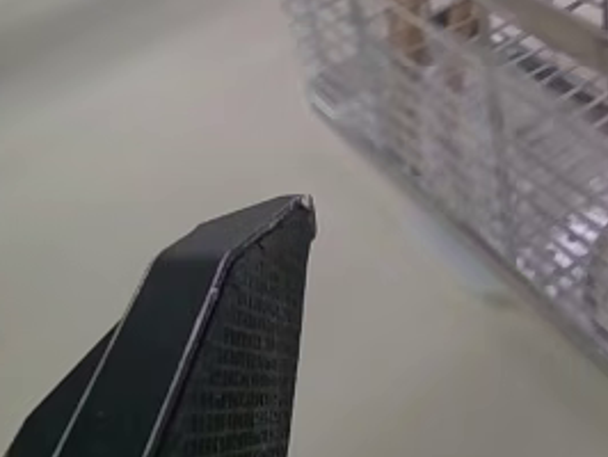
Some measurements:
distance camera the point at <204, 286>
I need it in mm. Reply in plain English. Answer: The point at <204, 286> appears at a camera distance of 75mm.
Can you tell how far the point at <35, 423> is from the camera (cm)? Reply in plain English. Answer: The distance between the lens and the point at <35, 423> is 7cm.
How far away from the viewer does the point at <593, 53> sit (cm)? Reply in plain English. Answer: From the viewpoint of this photo, the point at <593, 53> is 19cm away.
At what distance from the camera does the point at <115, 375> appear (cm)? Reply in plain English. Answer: Looking through the camera, the point at <115, 375> is about 7cm away.
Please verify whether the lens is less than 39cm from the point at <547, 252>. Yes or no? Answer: yes
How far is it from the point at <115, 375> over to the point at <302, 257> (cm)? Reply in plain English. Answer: The straight-line distance between the point at <115, 375> and the point at <302, 257> is 4cm.
